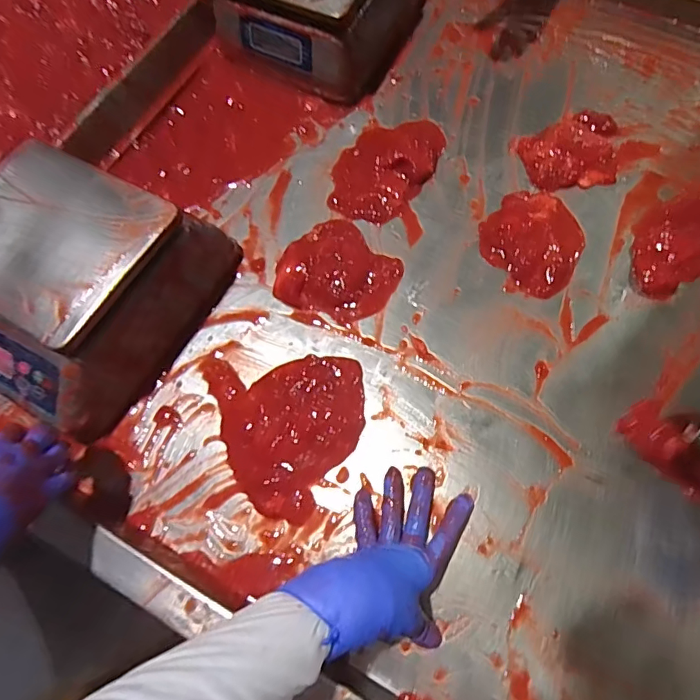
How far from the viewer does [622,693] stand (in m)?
0.432

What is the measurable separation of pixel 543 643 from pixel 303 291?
17.96 inches

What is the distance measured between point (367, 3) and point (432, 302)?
1.410 ft

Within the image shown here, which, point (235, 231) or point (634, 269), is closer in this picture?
point (634, 269)

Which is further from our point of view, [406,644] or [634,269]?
[634,269]

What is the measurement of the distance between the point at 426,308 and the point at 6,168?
0.507m

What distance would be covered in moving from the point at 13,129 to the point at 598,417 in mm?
897

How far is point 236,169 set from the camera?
0.706 metres

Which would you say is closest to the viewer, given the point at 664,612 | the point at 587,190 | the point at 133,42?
the point at 664,612

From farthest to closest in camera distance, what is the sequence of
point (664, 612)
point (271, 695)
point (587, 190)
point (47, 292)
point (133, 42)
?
point (133, 42)
point (587, 190)
point (47, 292)
point (664, 612)
point (271, 695)

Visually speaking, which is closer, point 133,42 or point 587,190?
point 587,190

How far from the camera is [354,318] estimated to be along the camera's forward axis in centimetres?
59.5

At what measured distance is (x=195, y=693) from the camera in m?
0.318

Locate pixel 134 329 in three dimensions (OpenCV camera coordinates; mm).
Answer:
(-225, -24, 547)

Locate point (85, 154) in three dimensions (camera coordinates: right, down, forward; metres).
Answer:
(-0.355, -0.270, 0.697)

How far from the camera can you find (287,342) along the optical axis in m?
0.596

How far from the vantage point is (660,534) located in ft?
1.526

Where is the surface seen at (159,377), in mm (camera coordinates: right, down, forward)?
(-220, 31, 608)

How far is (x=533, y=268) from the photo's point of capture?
56.8 centimetres

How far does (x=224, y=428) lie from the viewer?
0.570 m

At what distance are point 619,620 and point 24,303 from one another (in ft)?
2.178

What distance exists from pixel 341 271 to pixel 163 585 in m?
0.378

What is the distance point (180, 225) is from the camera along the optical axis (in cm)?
55.0
